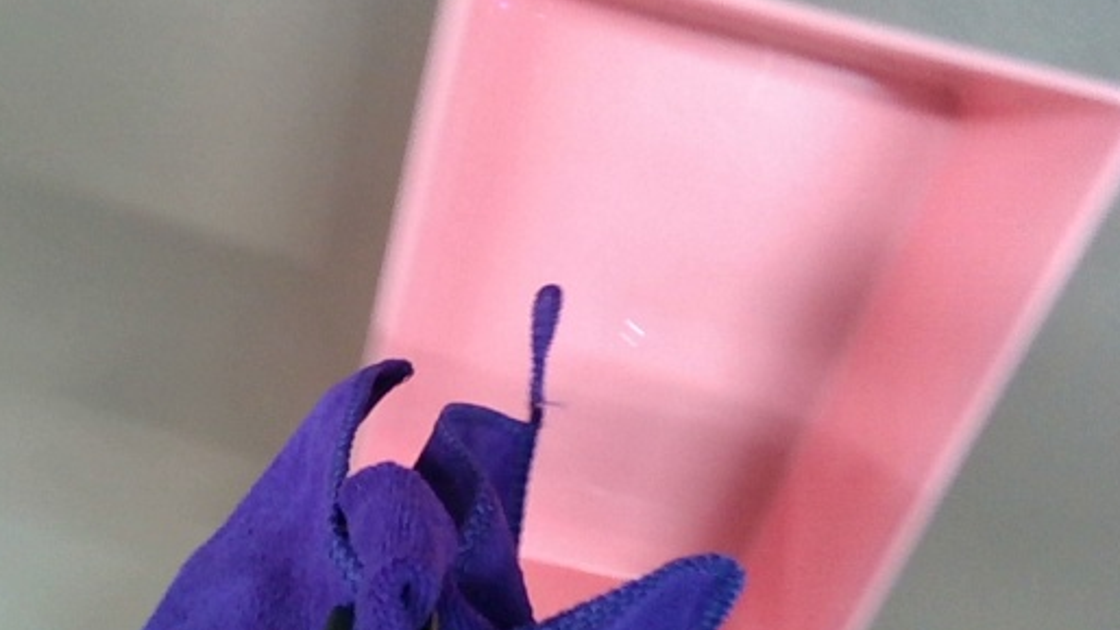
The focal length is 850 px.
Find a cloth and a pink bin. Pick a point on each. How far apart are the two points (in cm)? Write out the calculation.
Cloth: at (402, 543), depth ≈ 15.1 cm
Pink bin: at (809, 219), depth ≈ 39.9 cm
Gap in the image plane ≈ 20.6 cm
Depth gap = 39.9 - 15.1 = 24.8 cm
Distance = sqrt(gap in the image plane^2 + depth gap^2) = sqrt(20.6^2 + 24.8^2) = 32.2 cm
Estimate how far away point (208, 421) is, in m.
0.47
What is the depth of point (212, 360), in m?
0.45
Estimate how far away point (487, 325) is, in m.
0.43
